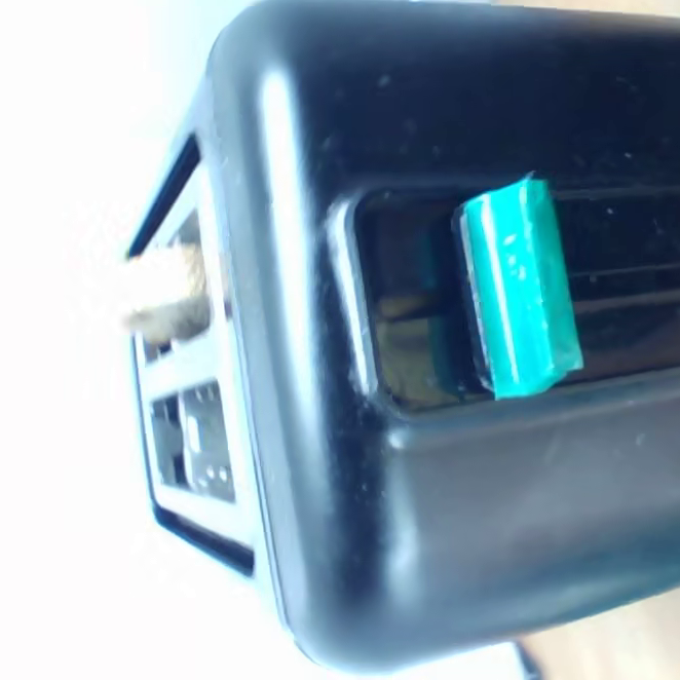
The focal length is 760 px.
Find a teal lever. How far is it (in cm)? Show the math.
Position in the image: (520, 288)
Opposite edges: (469, 297), (567, 278)
Size in pixels = √((567 − 469)² + (297 − 278)²) = 100 px
True size ≈ 2.8 cm
Depth = focal length × true size / size in pixels = 760 × 2.8 / 100 = 21.3 cm
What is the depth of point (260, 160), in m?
0.213
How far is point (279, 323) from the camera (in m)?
0.209
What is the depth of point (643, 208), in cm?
25.2
